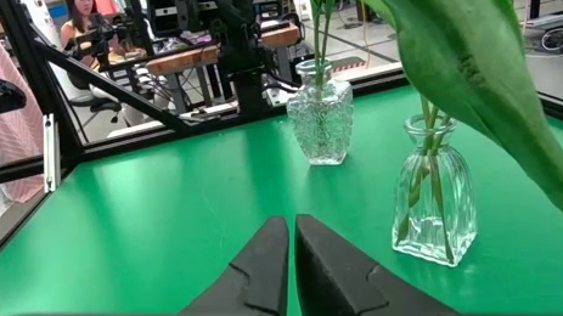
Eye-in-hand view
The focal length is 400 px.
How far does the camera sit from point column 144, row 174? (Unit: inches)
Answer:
24.1 in
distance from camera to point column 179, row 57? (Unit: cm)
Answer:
194.6 cm
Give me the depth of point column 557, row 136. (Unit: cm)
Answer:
47.2 cm
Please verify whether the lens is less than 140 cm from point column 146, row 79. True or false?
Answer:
false
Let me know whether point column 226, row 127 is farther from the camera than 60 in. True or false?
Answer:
false
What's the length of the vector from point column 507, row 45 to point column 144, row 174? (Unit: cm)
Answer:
60.0 cm
